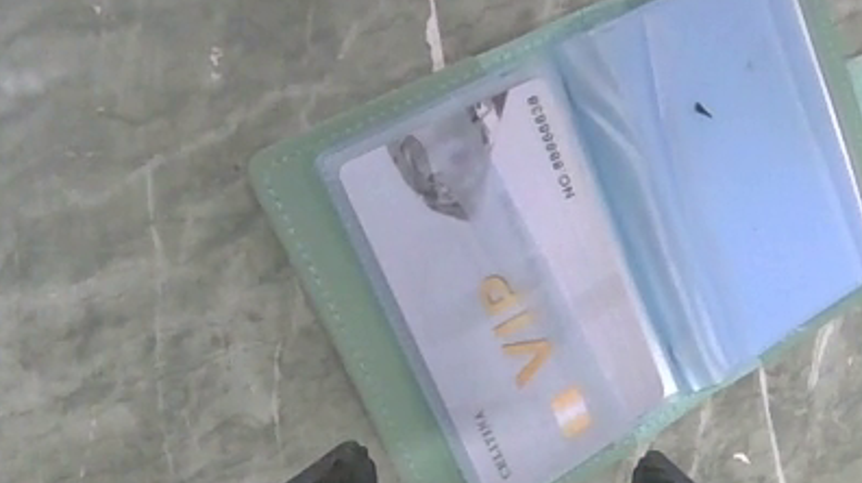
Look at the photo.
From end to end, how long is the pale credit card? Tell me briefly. Best guess, 9.0 centimetres.
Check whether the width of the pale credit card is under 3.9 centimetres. No
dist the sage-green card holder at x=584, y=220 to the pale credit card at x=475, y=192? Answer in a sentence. It comes to 2.8 centimetres.
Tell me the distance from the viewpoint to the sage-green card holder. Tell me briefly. Looks like 22.6 centimetres.
